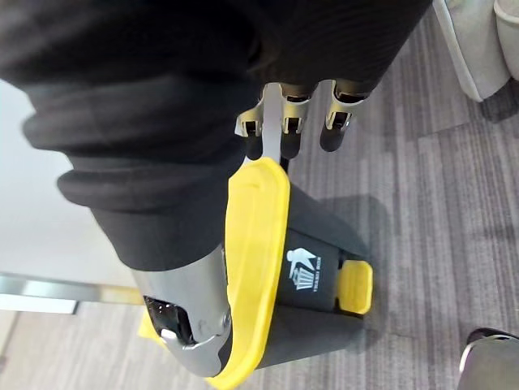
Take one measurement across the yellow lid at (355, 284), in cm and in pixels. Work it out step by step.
True size ≈ 12.0 cm
Endpoints: (353, 312), (357, 260)
Apparent size = √((357 - 353)² + (312 - 260)²) = 52 px
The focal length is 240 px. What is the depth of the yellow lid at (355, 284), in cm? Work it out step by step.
Depth = focal length × true size / apparent size = 240 × 12.0 / 52 = 55.4 cm
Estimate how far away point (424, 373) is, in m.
0.486
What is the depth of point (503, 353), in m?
0.255
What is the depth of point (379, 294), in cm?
59.0
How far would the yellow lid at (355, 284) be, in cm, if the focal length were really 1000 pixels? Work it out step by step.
Depth = focal length × true size / apparent size = 1000 × 12.0 / 52 = 230.8 cm
